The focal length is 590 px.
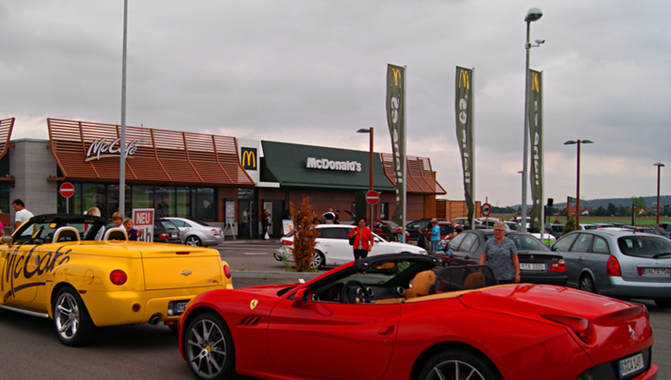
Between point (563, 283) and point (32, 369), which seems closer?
point (32, 369)

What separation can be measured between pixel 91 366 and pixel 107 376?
51 cm

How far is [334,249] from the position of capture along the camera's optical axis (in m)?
19.6

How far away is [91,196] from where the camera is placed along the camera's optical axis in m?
29.4

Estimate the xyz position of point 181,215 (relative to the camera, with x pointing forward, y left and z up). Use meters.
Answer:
(33.14, 8.81, -1.47)

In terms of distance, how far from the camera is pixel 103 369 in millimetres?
5994

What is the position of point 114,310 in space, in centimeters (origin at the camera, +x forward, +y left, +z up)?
(654, 254, -139)

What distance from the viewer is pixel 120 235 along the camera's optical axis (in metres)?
8.62

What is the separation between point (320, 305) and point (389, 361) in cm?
85

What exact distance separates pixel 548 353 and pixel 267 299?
2.47m

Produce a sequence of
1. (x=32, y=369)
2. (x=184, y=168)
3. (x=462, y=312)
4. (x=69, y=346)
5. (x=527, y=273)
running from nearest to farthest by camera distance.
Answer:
(x=462, y=312)
(x=32, y=369)
(x=69, y=346)
(x=527, y=273)
(x=184, y=168)

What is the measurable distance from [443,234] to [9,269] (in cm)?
2556

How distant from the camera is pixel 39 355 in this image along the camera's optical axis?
6508 millimetres

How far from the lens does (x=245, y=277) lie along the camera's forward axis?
14235mm

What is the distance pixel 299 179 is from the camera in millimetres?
37762

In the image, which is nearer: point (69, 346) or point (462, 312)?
point (462, 312)

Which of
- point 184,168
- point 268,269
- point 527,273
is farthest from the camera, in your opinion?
point 184,168

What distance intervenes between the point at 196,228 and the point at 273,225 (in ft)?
34.3

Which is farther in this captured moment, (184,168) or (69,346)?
(184,168)

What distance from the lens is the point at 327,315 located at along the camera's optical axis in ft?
16.1

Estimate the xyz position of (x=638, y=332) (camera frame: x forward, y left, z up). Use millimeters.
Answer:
(4314, -2113, -1007)

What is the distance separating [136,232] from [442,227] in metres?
21.7

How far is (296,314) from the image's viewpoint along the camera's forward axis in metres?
5.07
